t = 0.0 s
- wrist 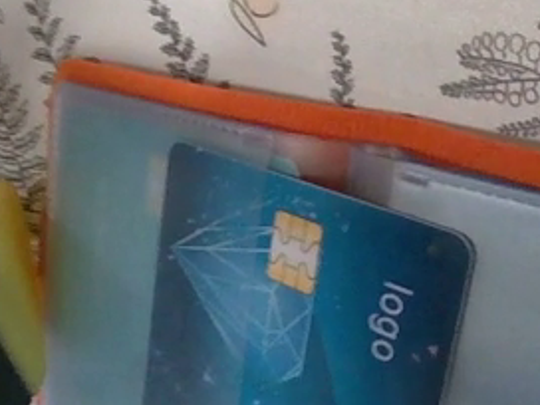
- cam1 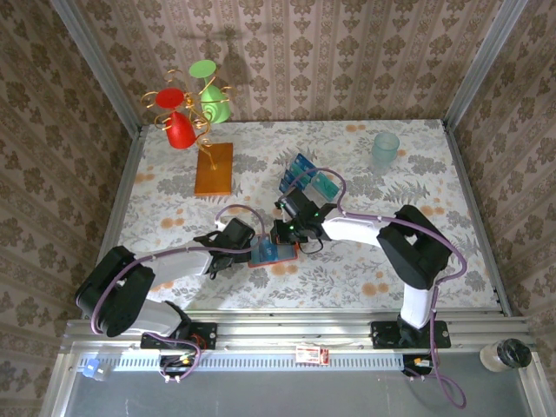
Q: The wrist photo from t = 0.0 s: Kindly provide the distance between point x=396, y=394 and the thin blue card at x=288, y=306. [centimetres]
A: 2.1cm
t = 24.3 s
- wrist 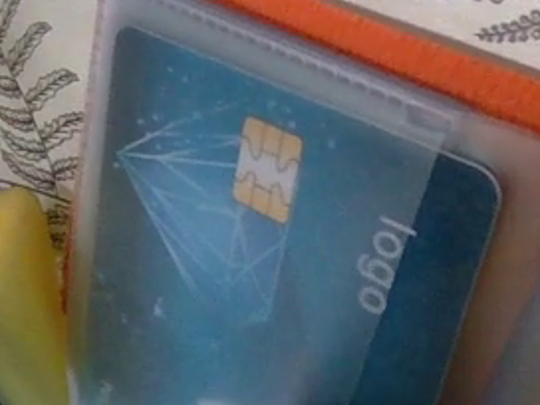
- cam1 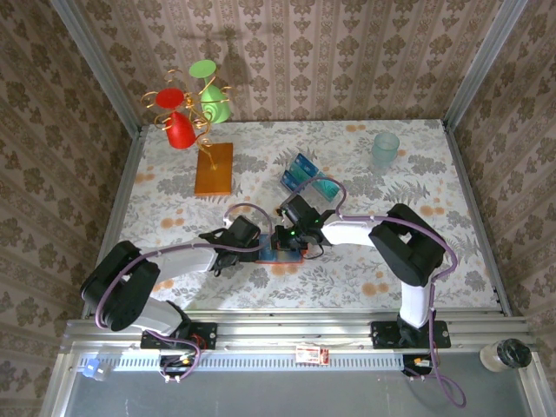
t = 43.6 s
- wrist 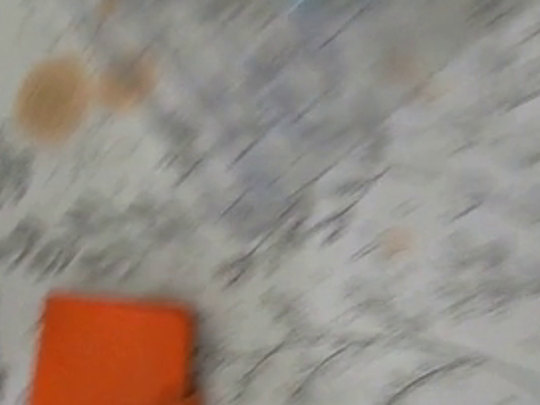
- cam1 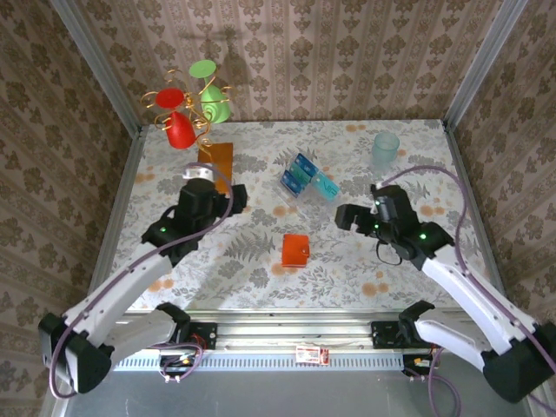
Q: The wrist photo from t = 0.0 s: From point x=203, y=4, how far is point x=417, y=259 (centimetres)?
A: 5.8cm
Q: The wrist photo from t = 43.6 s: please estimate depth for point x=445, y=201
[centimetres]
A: 26.6cm
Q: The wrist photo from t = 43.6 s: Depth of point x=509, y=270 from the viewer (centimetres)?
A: 25.3cm
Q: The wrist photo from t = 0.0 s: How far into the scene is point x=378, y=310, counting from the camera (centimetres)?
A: 11.6cm
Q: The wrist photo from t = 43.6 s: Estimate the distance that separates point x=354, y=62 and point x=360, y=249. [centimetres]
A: 7.1cm
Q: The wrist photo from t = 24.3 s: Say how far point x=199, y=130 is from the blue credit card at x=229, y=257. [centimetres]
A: 1.6cm
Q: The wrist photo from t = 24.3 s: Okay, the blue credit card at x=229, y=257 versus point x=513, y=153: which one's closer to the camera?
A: Point x=513, y=153
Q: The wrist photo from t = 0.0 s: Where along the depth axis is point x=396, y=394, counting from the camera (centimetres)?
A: 11.7cm
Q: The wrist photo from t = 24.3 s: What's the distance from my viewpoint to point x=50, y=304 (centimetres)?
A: 12.1cm
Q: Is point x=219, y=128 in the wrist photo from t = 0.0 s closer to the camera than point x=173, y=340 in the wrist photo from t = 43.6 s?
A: Yes
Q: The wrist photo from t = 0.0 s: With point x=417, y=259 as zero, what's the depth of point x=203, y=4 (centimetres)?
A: 2.2cm
